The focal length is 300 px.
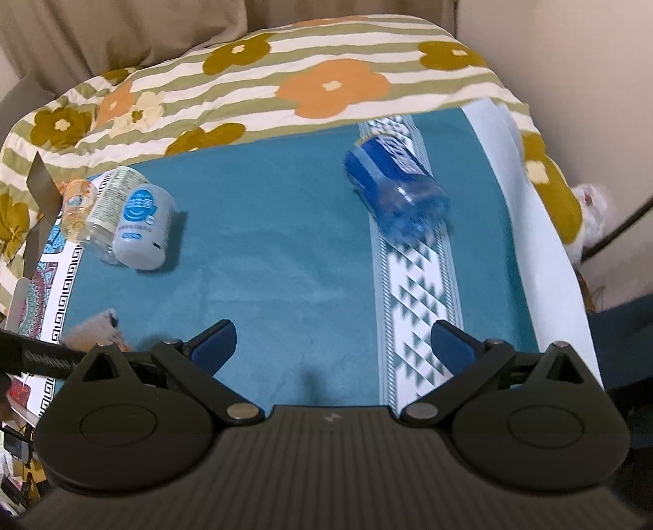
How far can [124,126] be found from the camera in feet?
2.67

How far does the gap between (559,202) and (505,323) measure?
0.33 meters

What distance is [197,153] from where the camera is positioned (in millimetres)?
379

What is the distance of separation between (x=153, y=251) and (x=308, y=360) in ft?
0.59

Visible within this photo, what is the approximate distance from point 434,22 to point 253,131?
1.05 m

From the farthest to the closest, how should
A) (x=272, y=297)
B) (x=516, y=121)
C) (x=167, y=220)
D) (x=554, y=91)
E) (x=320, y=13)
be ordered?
(x=320, y=13)
(x=554, y=91)
(x=516, y=121)
(x=167, y=220)
(x=272, y=297)

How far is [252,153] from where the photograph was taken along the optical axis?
0.35m

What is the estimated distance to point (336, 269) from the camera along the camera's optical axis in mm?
268

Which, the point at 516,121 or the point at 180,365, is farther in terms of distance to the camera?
the point at 516,121

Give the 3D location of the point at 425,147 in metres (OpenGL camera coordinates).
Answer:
(0.110, 0.120, -0.325)

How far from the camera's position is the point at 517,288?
23.0 centimetres

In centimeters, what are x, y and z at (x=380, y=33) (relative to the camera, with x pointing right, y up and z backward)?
(17.4, 74.7, -83.9)

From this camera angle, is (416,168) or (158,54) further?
(158,54)

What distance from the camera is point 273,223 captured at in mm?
300

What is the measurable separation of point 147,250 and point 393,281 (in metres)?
0.23

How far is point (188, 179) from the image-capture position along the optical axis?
0.35 meters

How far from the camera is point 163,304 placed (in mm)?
272

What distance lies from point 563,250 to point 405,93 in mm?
607

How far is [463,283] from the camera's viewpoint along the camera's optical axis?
24.5 centimetres

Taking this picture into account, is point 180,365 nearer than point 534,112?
Yes

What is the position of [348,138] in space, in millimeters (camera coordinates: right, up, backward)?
(22, 134, -345)

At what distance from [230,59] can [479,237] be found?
3.297 feet

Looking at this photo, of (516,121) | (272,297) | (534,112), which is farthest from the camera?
(534,112)
